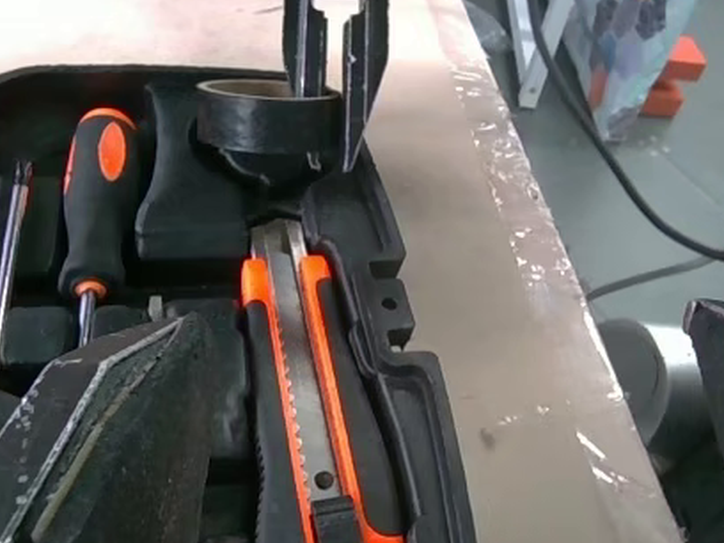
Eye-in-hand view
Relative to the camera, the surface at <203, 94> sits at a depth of 0.23 m.
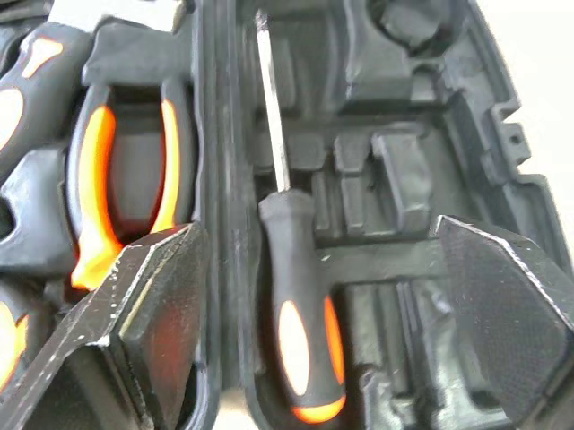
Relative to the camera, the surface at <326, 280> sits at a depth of 0.16 m.
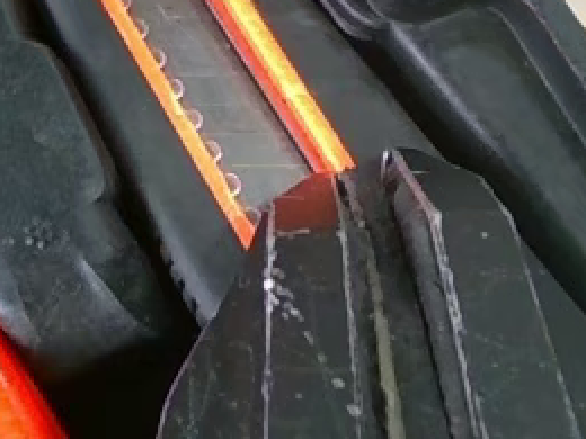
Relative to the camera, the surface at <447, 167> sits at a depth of 0.10 m.
